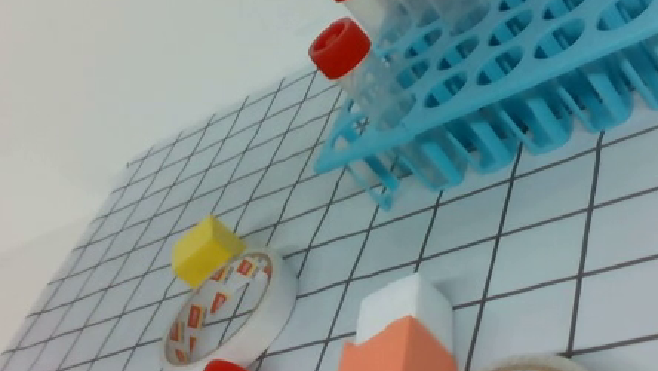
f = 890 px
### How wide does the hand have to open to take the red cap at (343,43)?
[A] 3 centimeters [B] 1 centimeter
A

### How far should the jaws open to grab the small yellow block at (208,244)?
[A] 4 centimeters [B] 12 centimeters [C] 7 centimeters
A

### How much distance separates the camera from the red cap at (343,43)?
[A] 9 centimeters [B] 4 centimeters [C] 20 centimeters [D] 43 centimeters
D

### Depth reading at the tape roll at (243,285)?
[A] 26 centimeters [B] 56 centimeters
B

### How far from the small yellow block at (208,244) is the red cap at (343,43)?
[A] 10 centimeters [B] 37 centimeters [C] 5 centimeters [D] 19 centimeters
D

